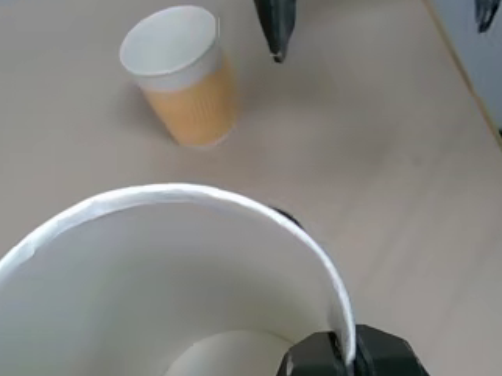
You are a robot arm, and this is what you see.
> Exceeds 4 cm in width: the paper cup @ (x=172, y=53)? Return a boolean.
True
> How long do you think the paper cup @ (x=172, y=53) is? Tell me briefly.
9.2 cm, roughly.
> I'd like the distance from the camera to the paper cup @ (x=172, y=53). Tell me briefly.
Roughly 40.8 cm from the viewpoint.
